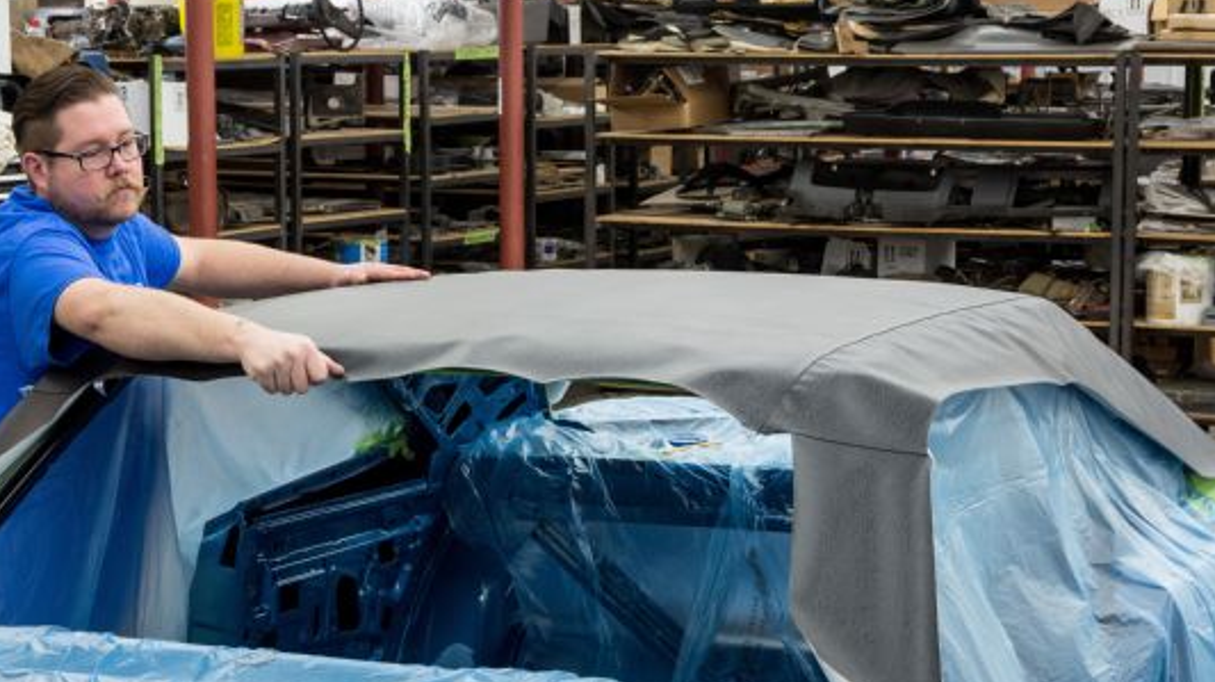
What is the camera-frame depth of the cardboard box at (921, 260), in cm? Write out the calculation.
Edges: (876, 256), (956, 256)
Physical size across the view ≈ 38.3 cm
Apparent size = 956 − 876 = 80 px
Focal length ≈ 2100 px
Depth = focal length × physical size / apparent size = 2100 × 38.3 / 80 = 1005.4 cm
